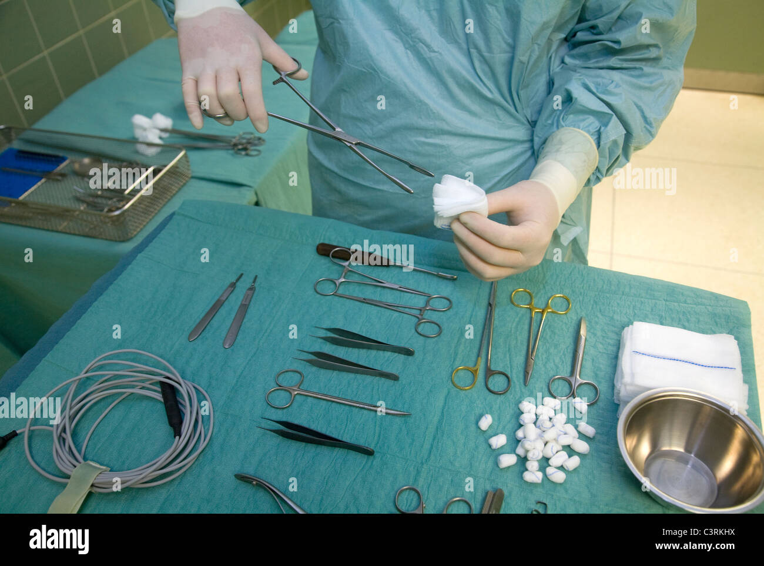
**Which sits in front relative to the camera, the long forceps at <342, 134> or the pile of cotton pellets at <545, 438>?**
pile of cotton pellets

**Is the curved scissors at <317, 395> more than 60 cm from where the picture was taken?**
Yes

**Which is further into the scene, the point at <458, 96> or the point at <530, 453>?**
point at <458, 96>

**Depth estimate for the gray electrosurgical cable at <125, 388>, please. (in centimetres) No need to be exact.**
87

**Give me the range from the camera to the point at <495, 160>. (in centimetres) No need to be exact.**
99

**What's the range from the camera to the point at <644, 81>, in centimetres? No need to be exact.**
90

